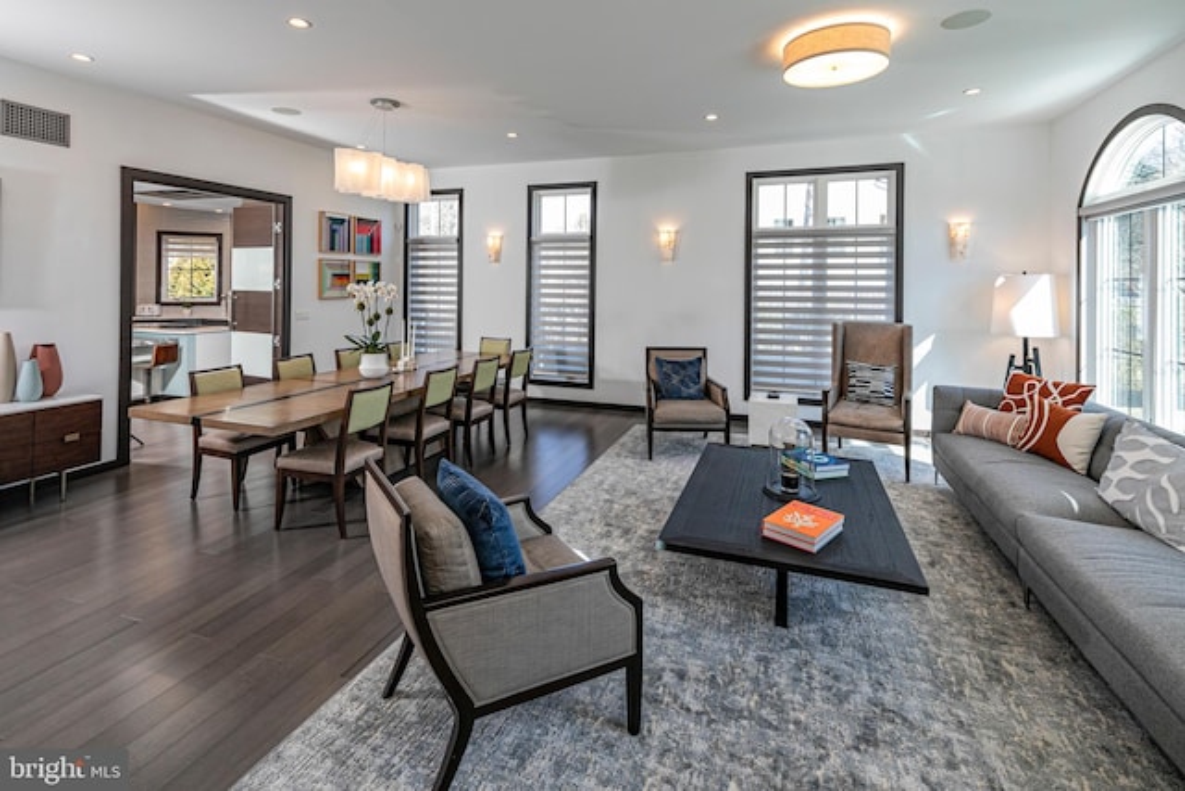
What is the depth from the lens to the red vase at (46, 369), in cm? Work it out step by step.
Opposite edges: (39, 343), (53, 397)
Real size across the view ≈ 38.5 cm
Size in pixels = √((53 - 39)² + (397 - 343)²) = 56 px
Focal length ≈ 630 px
Depth = focal length × real size / size in pixels = 630 × 38.5 / 56 = 433.1 cm
